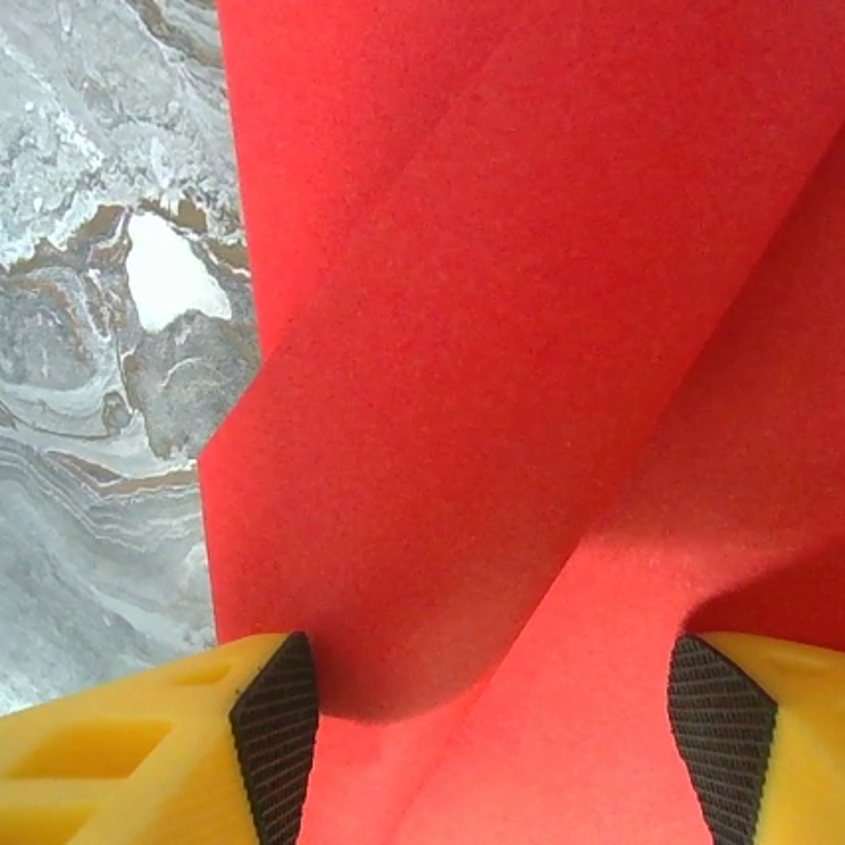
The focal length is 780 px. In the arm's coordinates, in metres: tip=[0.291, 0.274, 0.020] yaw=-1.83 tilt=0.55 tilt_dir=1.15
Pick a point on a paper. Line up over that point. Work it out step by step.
Paper: pixel (654, 291)
Going straight down, the gripper lands at: (533, 628)
Gap right in the image ≈ 0.013 m
Gap up in the image ≈ 0.047 m
Image right, in the arm's axes = (cos(yaw), sin(yaw)) = (cos(-1.83), sin(-1.83)) = (-0.256, -0.967)
Image up, in the arm's axes = (-sin(yaw), cos(yaw)) = (0.967, -0.256)
Move = gap right · image right + gap up · image up = 0.013 · (-0.256, -0.967) + 0.047 · (0.967, -0.256) = (0.042, -0.025) m
Target = tip + move = (0.291, 0.274) + (0.042, -0.025) = (0.333, 0.249) m
Distance to move = √(0.042² + (-0.025)²) = 0.049 m
Lined up already (within 0.02 m)? 0.049 ≥ 0.02, so no
